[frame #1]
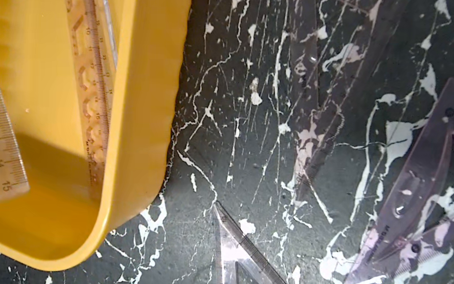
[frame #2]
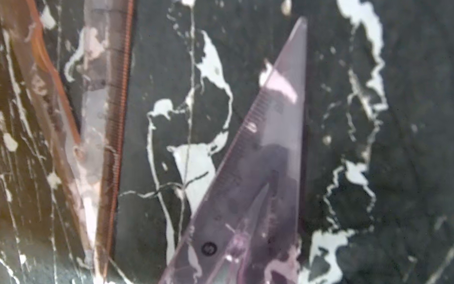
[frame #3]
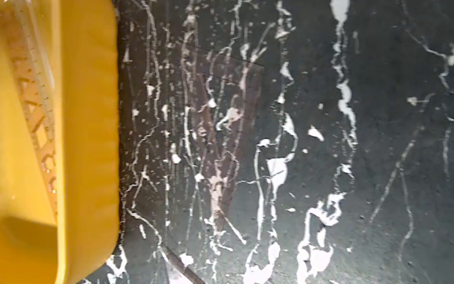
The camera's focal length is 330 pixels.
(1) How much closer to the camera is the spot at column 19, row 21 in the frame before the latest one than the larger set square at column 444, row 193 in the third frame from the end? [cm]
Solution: 4.0 cm
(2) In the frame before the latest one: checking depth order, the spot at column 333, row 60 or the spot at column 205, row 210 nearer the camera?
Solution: the spot at column 333, row 60
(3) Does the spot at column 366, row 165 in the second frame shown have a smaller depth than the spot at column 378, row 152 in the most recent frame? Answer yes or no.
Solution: yes
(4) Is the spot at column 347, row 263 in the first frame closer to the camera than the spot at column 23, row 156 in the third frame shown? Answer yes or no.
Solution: yes
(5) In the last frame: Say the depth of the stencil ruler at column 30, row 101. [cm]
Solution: 31.3 cm
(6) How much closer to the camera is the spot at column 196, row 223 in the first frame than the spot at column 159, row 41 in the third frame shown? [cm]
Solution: 4.1 cm
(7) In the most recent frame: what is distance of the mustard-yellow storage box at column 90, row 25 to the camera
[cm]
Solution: 23.7 cm
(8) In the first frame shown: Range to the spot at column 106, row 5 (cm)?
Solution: 22.6 cm
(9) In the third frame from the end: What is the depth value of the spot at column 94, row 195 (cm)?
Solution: 24.2 cm
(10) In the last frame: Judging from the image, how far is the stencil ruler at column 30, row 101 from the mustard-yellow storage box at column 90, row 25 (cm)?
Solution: 11.9 cm
